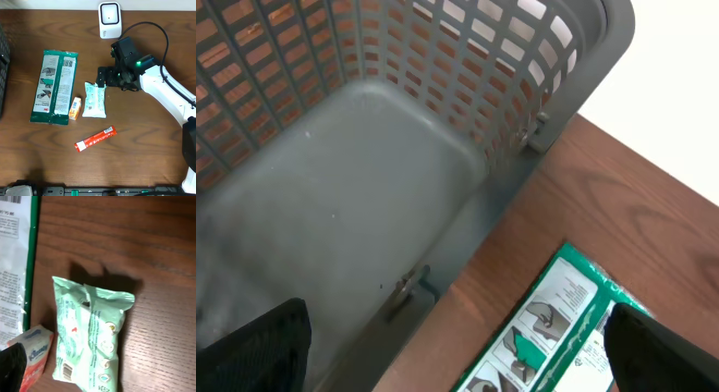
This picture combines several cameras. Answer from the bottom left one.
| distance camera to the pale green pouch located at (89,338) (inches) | 7 |
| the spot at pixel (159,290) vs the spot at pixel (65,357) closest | spot at pixel (159,290) |
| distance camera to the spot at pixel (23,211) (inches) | 8 |
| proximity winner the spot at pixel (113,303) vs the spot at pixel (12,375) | spot at pixel (12,375) |
